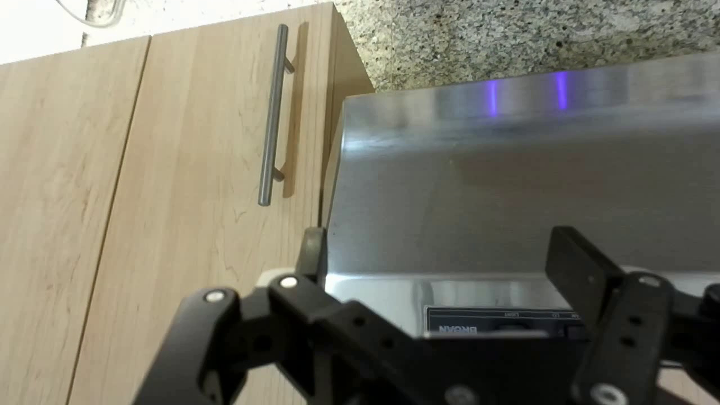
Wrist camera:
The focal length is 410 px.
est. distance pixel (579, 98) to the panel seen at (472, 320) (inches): 7.4
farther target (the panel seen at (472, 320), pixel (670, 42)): pixel (670, 42)
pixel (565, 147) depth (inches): 8.9
